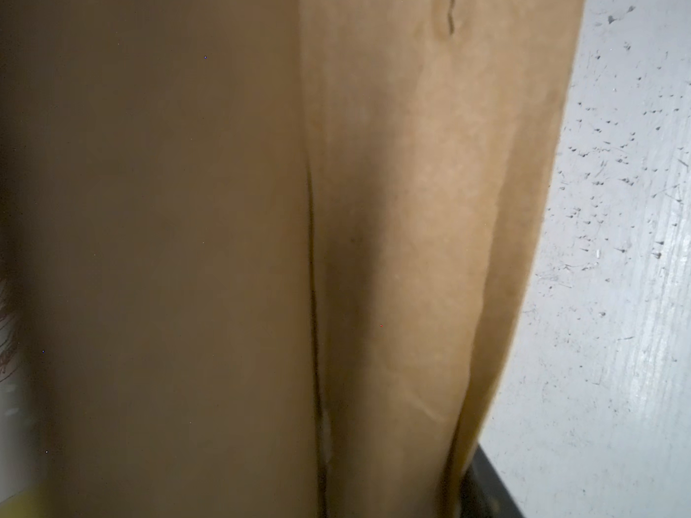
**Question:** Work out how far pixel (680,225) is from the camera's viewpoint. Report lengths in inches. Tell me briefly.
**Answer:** Pixel (680,225) lies at roughly 6.4 inches from the camera.

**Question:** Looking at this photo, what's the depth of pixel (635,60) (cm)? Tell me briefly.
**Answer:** Pixel (635,60) is at a depth of 16.3 centimeters.

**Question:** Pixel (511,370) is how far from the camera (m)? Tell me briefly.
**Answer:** Pixel (511,370) has a depth from the camera of 0.214 meters.

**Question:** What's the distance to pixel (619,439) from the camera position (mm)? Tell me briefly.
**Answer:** The z-distance from the camera to pixel (619,439) is 190 millimeters.

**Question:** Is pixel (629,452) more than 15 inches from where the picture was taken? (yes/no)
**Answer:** No

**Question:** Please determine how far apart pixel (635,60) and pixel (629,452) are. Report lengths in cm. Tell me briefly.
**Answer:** The vector from pixel (635,60) to pixel (629,452) has a length of 21.6 centimeters.

